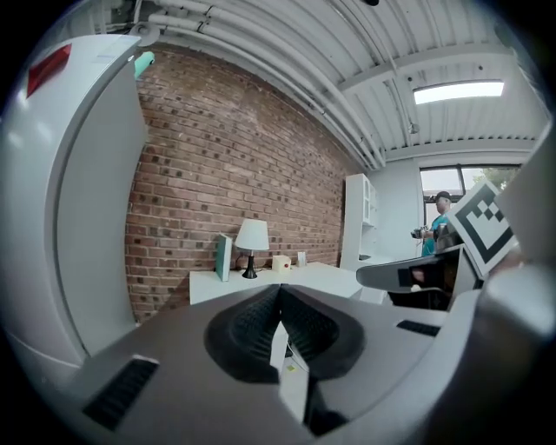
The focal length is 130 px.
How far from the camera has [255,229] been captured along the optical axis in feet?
2.374

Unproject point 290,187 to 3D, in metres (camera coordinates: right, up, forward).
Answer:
(0.104, 0.311, 1.137)

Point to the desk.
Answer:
(260,283)

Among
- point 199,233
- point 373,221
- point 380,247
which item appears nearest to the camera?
point 199,233

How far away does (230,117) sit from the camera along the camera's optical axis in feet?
2.524

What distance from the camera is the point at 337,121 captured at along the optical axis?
137.7 cm

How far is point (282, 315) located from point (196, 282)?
25.90 inches

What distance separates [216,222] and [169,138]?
0.592 meters

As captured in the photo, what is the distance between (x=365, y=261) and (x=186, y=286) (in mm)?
1874

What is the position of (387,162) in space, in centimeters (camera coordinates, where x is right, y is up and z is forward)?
(233.5, 127.5, 219.3)

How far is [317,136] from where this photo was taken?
138.4 centimetres

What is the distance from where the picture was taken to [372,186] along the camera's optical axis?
6.018 feet

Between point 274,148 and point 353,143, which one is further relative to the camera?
point 353,143

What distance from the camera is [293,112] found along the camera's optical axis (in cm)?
113.9

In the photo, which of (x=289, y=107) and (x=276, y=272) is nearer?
(x=276, y=272)

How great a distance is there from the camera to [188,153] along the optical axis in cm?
63.7

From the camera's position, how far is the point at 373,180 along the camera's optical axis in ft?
7.962

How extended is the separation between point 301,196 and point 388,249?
7.451ft
